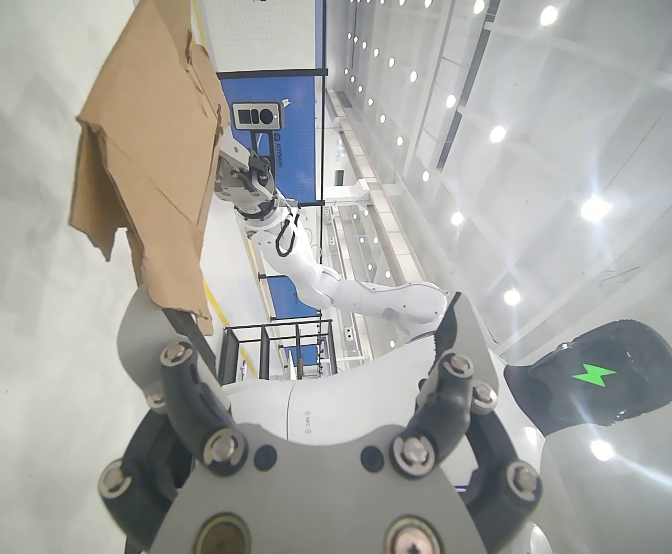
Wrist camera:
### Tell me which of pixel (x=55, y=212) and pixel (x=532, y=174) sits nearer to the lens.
pixel (x=55, y=212)

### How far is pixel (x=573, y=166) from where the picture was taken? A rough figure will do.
3.0 m

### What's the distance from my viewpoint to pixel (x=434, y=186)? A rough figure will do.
5.3 m

